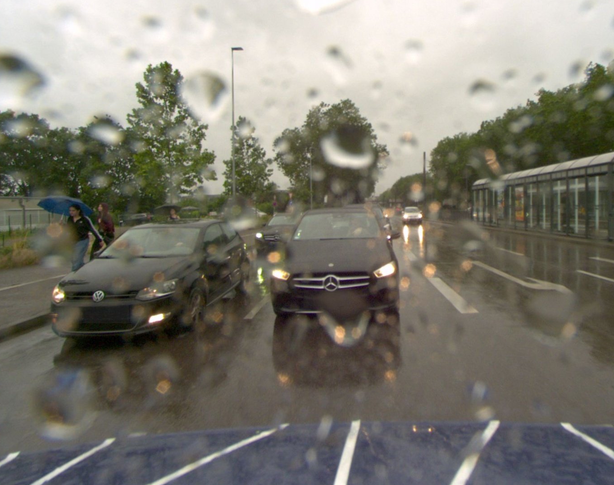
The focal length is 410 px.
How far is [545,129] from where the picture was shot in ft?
166

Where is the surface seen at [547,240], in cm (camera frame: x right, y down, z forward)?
(992, -5, 1568)

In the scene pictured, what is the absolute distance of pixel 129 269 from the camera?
18.8 feet

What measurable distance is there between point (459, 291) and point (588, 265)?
4.36 meters

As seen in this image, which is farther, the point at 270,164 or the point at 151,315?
the point at 270,164

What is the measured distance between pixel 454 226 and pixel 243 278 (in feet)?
99.3

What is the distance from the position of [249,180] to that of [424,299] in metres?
26.8

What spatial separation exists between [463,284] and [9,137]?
71265 mm

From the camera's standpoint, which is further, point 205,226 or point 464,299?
point 205,226

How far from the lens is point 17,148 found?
61.3 m

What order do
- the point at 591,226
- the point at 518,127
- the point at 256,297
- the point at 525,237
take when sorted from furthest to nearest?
the point at 518,127, the point at 525,237, the point at 591,226, the point at 256,297

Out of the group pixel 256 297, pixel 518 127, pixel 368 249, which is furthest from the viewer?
pixel 518 127

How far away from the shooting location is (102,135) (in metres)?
63.4

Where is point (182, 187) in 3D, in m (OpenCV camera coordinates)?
(-6.09, -2.82, 21.53)

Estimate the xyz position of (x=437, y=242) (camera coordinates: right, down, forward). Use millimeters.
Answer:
(5543, 29, 16631)

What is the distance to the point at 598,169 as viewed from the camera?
12.9 m

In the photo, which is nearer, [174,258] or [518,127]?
[174,258]

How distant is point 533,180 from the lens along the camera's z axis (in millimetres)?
18185

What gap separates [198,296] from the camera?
5626 millimetres

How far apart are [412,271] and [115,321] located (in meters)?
6.98

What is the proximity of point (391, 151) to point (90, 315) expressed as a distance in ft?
204

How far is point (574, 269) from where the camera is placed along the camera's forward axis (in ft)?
29.2

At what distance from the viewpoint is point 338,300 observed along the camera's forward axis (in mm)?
5027
